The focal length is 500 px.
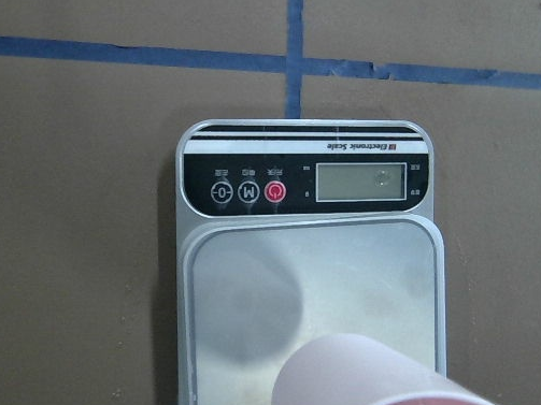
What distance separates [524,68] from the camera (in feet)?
1.09

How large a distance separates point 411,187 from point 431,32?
3.93 inches

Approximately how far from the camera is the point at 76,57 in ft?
0.87

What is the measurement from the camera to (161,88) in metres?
0.28

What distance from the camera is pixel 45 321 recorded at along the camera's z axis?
0.26m

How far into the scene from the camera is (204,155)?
0.863ft

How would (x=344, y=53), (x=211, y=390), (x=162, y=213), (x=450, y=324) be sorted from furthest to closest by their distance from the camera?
1. (x=450, y=324)
2. (x=344, y=53)
3. (x=162, y=213)
4. (x=211, y=390)

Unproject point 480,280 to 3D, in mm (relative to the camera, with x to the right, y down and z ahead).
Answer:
(135, 51, 329)

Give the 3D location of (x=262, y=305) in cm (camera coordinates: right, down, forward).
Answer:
(-0.4, 5.3, 25.7)

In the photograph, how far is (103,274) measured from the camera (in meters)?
0.27

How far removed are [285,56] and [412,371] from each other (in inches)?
7.26

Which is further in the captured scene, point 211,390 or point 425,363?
point 425,363

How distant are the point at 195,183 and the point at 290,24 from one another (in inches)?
4.35

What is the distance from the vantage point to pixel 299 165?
27.6cm

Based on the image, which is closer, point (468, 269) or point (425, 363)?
point (425, 363)

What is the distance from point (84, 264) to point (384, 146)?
0.589ft

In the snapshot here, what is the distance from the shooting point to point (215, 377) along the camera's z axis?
253mm

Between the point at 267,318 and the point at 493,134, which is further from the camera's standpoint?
the point at 493,134

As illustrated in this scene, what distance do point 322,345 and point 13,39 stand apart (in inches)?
8.61

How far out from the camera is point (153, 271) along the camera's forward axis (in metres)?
0.28

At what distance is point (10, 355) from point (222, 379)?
0.12 metres

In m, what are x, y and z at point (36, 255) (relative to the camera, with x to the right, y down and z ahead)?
(-0.126, 0.028, 0.262)

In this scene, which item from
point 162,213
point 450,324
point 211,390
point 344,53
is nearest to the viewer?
point 211,390
